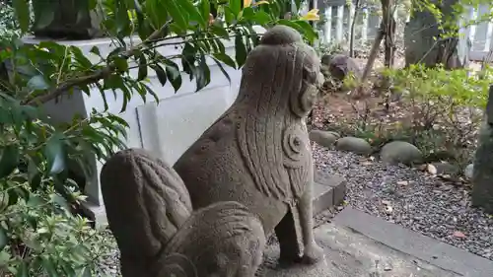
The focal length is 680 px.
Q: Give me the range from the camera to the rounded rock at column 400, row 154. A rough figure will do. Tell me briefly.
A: 13 feet or so.
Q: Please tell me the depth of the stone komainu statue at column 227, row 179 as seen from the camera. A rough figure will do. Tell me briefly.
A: Close to 6 feet.
